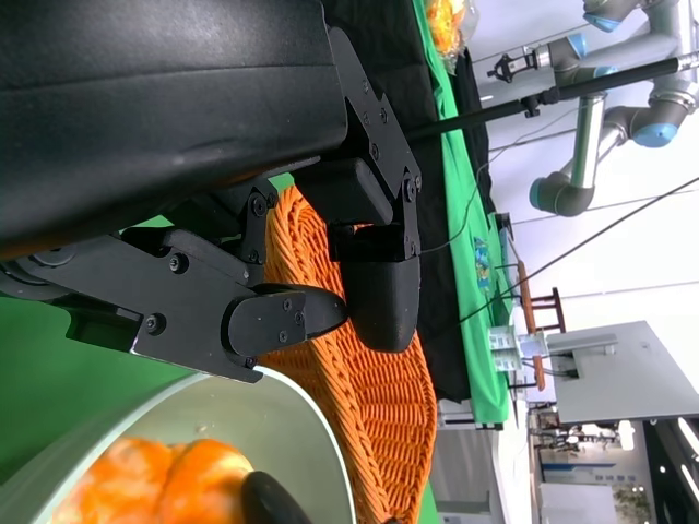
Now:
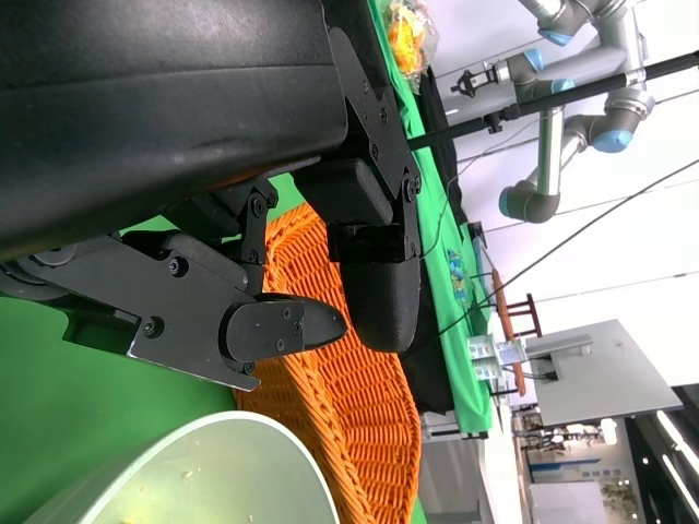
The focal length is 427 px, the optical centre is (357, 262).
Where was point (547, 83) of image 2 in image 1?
[590, 70]
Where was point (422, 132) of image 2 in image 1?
[454, 113]
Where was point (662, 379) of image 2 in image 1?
[689, 384]
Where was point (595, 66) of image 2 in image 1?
[643, 54]
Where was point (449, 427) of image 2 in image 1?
[463, 416]
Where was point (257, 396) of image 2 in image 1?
[274, 362]
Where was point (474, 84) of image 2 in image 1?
[512, 69]
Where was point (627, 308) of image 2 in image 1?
[656, 310]
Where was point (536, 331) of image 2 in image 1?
[560, 326]
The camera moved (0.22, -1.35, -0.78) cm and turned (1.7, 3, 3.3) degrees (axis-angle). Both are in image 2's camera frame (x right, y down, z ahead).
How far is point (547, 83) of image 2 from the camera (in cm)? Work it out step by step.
Same point in image 1: (590, 70)
Lens distortion: small
Corrected for the turn = (590, 70) rotated by (-1.7, -3, -3.3) degrees = (549, 78)
Disparity in y = 78 - 83 = -5 px, too small to triangulate
Depth ~ 128.9 cm
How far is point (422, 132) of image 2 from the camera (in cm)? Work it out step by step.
Same point in image 1: (454, 113)
Lens distortion: small
Corrected for the turn = (454, 113) rotated by (-1.7, -3, -3.3) degrees = (422, 124)
Disparity in y = 124 - 132 = -8 px, too small to triangulate
Depth ~ 99.6 cm
